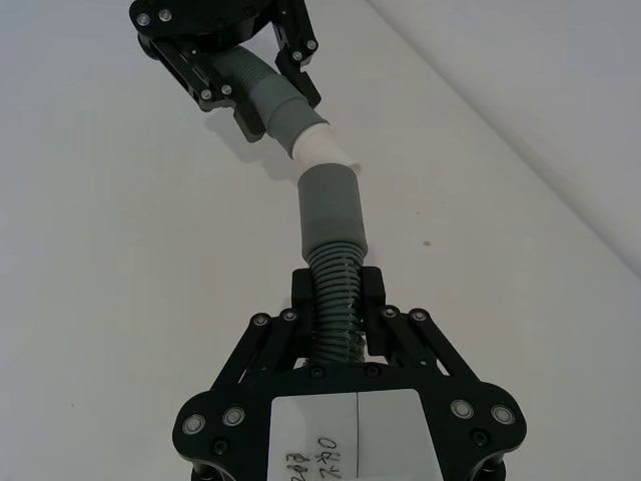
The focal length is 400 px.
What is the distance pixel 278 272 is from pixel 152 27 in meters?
0.152

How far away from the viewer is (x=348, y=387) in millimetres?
107

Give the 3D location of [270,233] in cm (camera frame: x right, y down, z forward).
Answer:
(-3.6, -0.4, 27.5)

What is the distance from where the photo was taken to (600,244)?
0.322 meters

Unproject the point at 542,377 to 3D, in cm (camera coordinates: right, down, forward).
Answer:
(14.7, 9.1, 26.0)

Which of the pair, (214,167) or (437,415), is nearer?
(437,415)

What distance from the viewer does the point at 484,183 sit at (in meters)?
0.335

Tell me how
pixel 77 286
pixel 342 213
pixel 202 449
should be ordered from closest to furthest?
pixel 202 449
pixel 342 213
pixel 77 286

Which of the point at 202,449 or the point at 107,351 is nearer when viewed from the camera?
the point at 202,449

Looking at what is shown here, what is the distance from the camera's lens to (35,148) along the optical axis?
0.276 meters

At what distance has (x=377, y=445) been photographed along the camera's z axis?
9.9 cm

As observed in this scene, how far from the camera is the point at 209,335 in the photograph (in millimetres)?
236

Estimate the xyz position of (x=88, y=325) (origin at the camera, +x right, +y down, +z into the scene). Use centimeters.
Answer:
(-13.8, 5.0, 23.0)

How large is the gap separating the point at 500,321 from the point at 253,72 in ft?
0.749

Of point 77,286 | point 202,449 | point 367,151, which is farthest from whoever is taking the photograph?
point 367,151

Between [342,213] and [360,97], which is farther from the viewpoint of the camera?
[360,97]

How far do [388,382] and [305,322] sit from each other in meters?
0.049

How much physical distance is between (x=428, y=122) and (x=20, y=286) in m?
0.338

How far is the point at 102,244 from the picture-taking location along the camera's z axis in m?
0.254

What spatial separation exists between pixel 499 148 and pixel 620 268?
141 millimetres

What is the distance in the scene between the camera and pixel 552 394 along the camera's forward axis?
0.254 metres

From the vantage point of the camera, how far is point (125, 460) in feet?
0.636

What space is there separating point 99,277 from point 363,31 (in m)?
0.354
